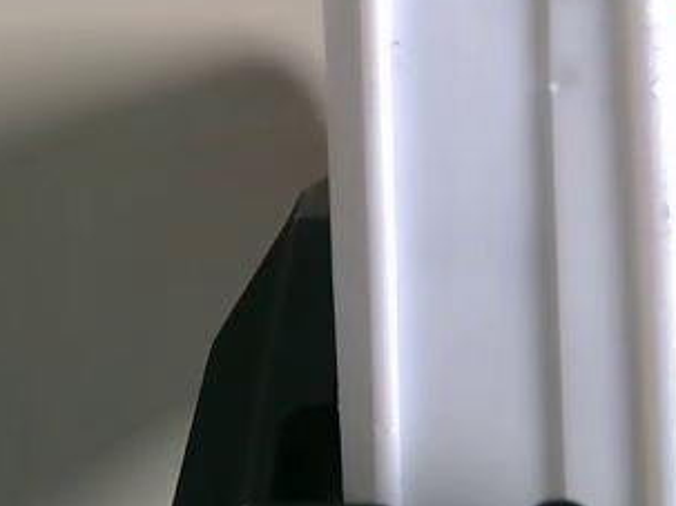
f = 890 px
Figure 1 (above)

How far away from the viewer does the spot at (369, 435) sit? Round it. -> 3 in
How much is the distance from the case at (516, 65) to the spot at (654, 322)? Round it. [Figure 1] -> 1 in
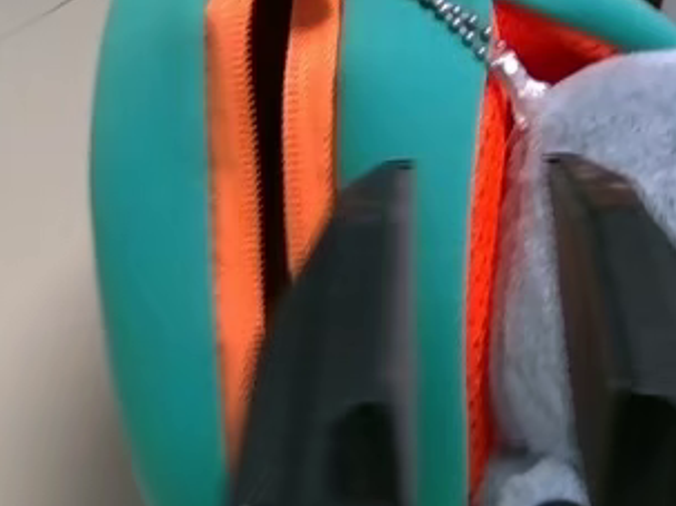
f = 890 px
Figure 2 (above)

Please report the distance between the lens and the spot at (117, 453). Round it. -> 14 in
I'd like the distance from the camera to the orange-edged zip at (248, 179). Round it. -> 7 in
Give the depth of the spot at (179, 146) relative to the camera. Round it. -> 7 in
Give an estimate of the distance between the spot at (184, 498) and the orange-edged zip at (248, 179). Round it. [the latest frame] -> 3 in
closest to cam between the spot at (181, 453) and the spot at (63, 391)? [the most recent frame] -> the spot at (181, 453)
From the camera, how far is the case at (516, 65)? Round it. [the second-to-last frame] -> 3 in
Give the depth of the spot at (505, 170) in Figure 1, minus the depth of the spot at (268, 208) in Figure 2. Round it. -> -5 in
